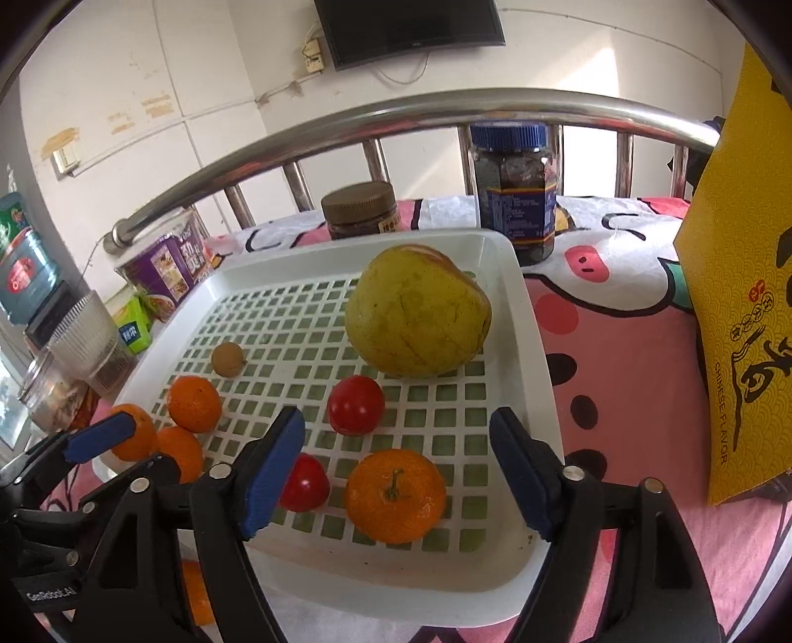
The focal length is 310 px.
The width of the red tomato at [356, 402] is 27 millimetres.
The photo places the red tomato at [356, 402] at a depth of 138 millimetres.
The distance from the white tray at [471, 572] to the red tomato at [356, 402] is 92 millimetres.
